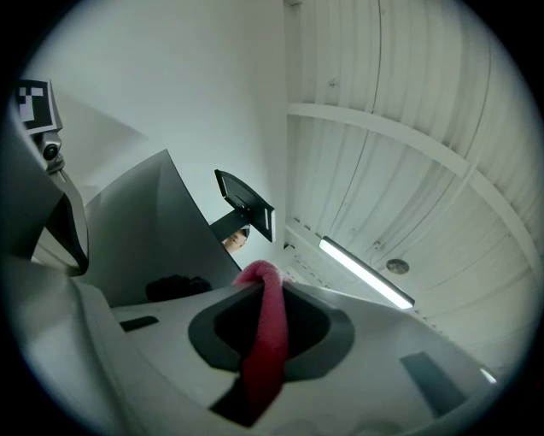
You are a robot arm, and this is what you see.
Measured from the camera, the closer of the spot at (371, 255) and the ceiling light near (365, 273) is the ceiling light near (365, 273).
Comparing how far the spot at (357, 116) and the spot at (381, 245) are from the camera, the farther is the spot at (381, 245).
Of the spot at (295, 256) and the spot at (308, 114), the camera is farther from the spot at (295, 256).
